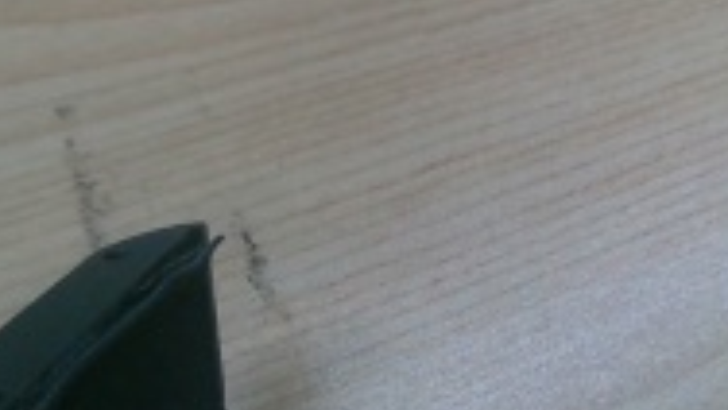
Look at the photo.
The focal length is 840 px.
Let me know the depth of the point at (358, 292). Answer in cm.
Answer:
12.1 centimetres, roughly.
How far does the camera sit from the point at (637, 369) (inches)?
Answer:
Roughly 4.4 inches from the viewpoint.
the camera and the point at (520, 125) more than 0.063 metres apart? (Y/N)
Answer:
Y
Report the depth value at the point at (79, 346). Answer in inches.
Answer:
The point at (79, 346) sits about 2.7 inches away.
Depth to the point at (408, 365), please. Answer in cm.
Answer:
Its depth is about 11.5 centimetres.
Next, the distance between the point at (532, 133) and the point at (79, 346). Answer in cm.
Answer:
The distance is about 8.0 centimetres.
